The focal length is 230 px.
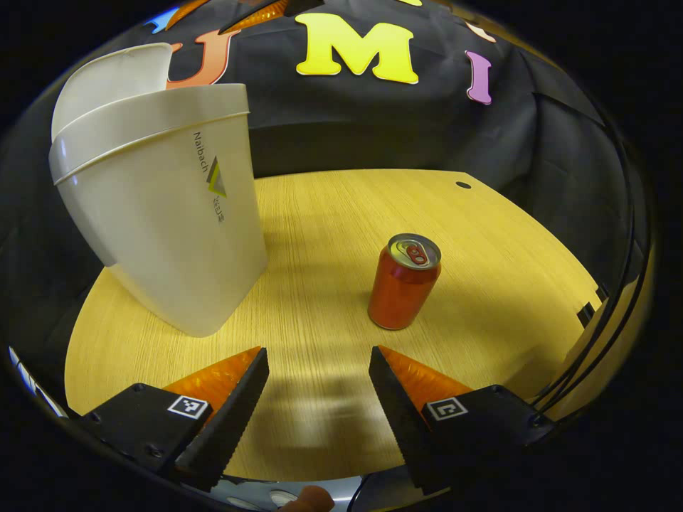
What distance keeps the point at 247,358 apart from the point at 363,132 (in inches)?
24.40

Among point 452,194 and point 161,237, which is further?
point 452,194

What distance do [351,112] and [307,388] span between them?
0.641 metres

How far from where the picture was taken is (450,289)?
0.977 ft

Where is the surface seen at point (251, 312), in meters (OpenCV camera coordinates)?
(-0.112, 0.080, 0.261)

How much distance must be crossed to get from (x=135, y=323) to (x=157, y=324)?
49mm

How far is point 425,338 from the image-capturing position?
0.240 metres

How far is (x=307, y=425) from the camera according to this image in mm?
158

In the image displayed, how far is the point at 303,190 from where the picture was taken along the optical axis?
523 mm

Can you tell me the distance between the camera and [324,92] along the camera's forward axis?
42.0cm

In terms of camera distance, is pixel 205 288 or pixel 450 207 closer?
pixel 205 288

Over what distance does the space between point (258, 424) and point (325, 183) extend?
571 millimetres

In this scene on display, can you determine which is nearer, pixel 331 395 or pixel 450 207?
pixel 331 395

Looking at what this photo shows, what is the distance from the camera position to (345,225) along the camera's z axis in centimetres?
41.4

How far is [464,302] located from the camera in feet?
0.918

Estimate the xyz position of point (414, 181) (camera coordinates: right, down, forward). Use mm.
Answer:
(209, -238, 591)

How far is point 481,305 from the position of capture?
0.901 feet
